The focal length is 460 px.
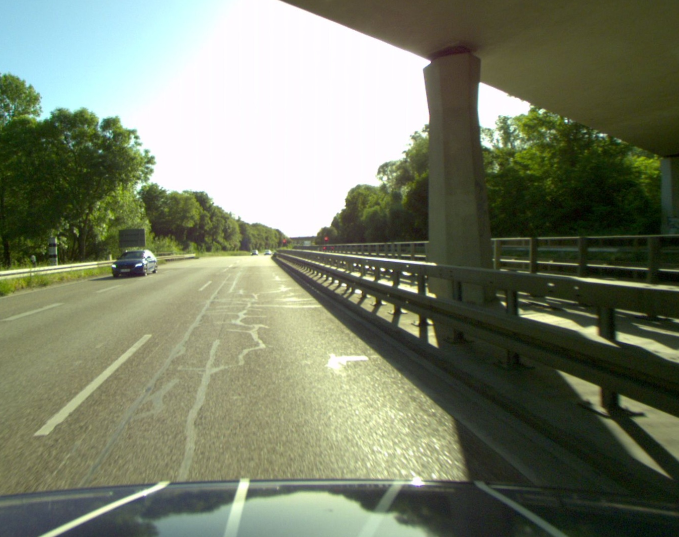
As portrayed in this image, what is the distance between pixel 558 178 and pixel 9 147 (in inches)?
1565

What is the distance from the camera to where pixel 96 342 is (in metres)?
7.45

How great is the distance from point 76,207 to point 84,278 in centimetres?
876

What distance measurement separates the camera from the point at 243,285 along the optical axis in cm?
1799

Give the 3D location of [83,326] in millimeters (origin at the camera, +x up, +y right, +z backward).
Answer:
(-1248, -5457, -8841)

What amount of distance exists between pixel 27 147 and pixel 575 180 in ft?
127

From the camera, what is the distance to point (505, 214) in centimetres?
4101

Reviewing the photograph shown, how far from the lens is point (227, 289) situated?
1661 cm

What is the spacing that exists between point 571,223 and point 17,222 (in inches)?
1639

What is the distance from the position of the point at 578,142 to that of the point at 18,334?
4287cm

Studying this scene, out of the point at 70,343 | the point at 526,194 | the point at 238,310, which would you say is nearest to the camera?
the point at 70,343

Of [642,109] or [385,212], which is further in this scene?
[385,212]

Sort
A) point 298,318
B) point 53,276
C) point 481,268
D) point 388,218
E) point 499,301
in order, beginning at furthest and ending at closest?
point 388,218, point 53,276, point 298,318, point 481,268, point 499,301

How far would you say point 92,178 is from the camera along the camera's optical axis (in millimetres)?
29306

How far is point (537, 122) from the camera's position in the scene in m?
42.8

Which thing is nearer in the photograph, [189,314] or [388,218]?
[189,314]

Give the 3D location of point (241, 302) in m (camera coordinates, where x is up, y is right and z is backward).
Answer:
(-0.97, -2.90, -12.79)

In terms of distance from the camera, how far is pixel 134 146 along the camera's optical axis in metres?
32.2

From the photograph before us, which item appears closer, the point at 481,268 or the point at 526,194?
the point at 481,268

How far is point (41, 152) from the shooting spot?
28.2 metres

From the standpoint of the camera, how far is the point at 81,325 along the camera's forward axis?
911 centimetres

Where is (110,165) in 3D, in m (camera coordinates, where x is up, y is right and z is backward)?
(7.54, -16.97, -30.75)

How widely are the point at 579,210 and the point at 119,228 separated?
4189 centimetres
